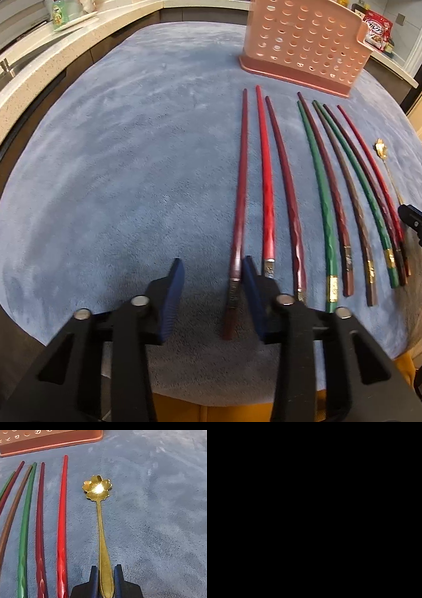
camera depth of the gold spoon at pixel 102,538 (cm): 12.7
distance camera to point 56,459 (cm): 20.4
line length point 137,466 to the gold spoon at pixel 102,538 (cm): 10.0
closest between point 134,565 and point 1,491: point 134,565
depth reading for point 63,577 (cm): 11.0
dist point 63,577 to point 84,479 (cm): 10.4
distance from camera to point 137,466 (cm): 18.3
viewer distance to point 28,496 (cm): 16.3
